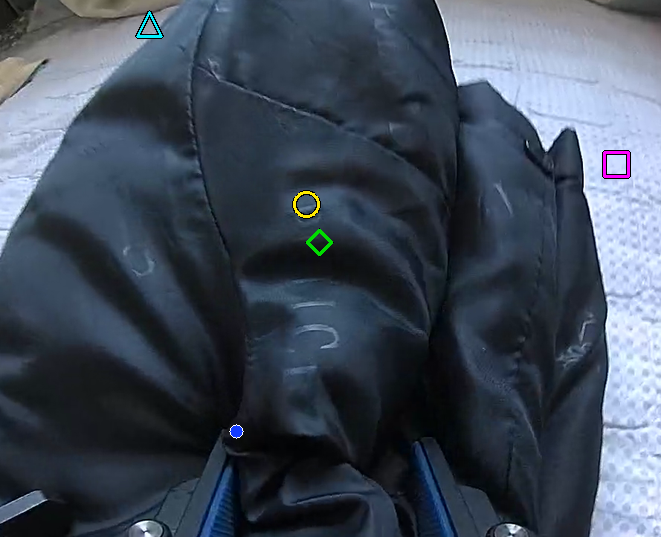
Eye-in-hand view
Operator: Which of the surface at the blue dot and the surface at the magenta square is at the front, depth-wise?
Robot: The surface at the blue dot
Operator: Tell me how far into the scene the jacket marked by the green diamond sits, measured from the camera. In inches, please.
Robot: ~4.4 inches
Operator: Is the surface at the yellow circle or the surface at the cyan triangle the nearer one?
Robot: The surface at the yellow circle
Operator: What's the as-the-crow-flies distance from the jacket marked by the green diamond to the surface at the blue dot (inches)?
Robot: ~1.9 inches
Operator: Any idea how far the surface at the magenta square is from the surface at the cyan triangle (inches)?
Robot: ~25.8 inches
